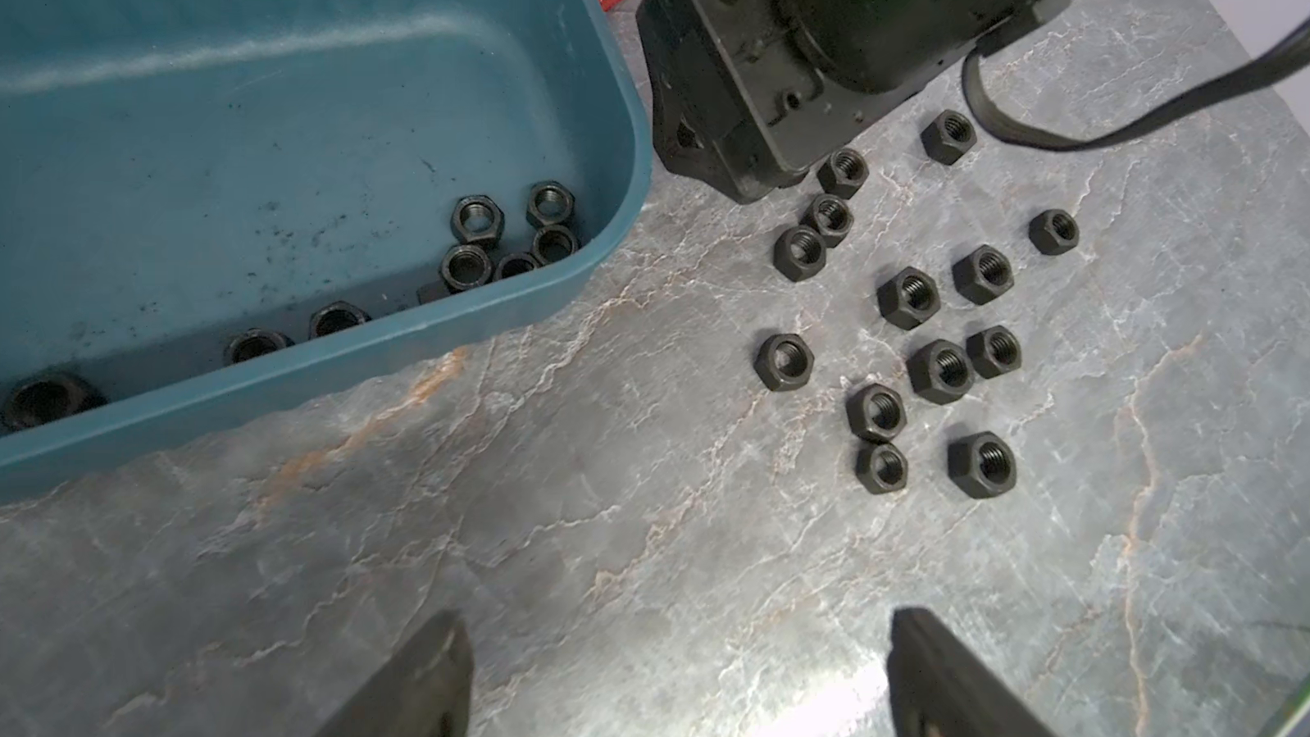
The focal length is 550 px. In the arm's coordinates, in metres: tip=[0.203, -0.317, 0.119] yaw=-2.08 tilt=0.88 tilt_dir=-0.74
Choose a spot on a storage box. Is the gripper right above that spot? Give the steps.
Storage box: at (220, 95)
Spot straight below the gripper: (592, 598)
Error right in the image ~ -0.152 m
Error up in the image ~ 0.167 m
Image right, in the arm's axes = (cos(yaw), sin(yaw)) = (cos(-2.08), sin(-2.08)) = (-0.487, -0.873)
Image up, in the arm's axes = (-sin(yaw), cos(yaw)) = (0.873, -0.487)
Move = error right * image right + error up * image up = -0.152 * (-0.487, -0.873) + 0.167 * (0.873, -0.487) = (0.220, 0.051) m
Goal = tip + move = (0.203, -0.317) + (0.220, 0.051) = (0.423, -0.266) m
Distance to move = sqrt(0.220**2 + 0.051**2) = 0.226 m
Lined up (within 0.02 m)? 0.226 >= 0.02, so no
